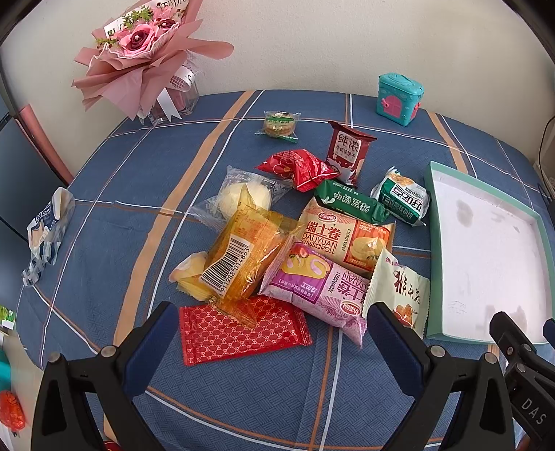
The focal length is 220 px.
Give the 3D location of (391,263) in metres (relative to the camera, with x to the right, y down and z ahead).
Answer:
(0.101, 0.032, 0.178)

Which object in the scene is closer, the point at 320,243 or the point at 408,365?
the point at 408,365

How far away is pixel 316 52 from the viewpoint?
15.91 inches

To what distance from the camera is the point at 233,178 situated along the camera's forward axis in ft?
0.79

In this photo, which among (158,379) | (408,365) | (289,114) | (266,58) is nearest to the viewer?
(408,365)

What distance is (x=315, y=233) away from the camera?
0.21 m

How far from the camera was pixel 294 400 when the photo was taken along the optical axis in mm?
152

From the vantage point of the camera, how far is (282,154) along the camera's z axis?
254mm

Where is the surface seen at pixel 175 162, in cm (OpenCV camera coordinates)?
(-17.2, -10.9, 34.4)

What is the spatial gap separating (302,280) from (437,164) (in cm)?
26.1

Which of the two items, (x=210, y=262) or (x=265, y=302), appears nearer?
(x=210, y=262)

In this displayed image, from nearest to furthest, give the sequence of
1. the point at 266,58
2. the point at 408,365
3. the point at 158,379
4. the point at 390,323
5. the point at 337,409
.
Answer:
the point at 408,365
the point at 390,323
the point at 337,409
the point at 158,379
the point at 266,58

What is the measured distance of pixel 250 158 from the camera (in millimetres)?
322

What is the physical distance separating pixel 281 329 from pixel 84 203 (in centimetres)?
44.7

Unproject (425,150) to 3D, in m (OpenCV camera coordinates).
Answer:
(0.254, -0.132, 0.308)

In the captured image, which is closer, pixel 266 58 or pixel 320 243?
pixel 320 243

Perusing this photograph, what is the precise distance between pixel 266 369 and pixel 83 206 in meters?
0.45

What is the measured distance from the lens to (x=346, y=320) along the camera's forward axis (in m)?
0.16

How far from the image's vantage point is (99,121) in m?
0.46

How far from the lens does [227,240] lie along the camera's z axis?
0.570 ft

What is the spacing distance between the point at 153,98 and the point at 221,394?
1.472ft

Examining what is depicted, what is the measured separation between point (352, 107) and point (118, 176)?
0.48 metres

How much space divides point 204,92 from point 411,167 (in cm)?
55.0
